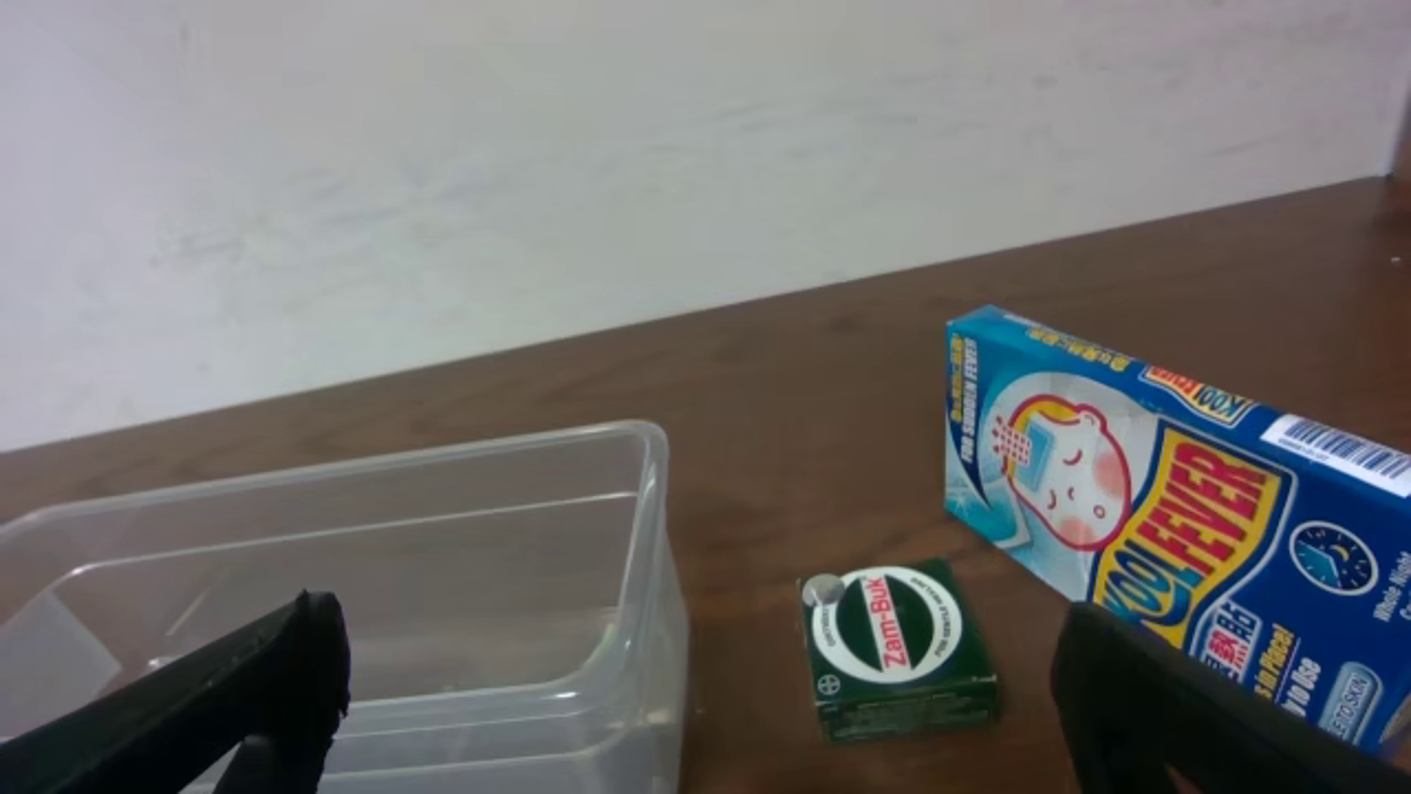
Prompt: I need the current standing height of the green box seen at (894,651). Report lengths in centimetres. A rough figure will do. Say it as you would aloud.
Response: three centimetres

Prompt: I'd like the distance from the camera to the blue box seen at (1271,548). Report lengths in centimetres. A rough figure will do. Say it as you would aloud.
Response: twenty-one centimetres

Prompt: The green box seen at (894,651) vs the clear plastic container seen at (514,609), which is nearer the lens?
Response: the green box

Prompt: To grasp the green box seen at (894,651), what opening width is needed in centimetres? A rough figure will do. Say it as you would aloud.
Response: six centimetres

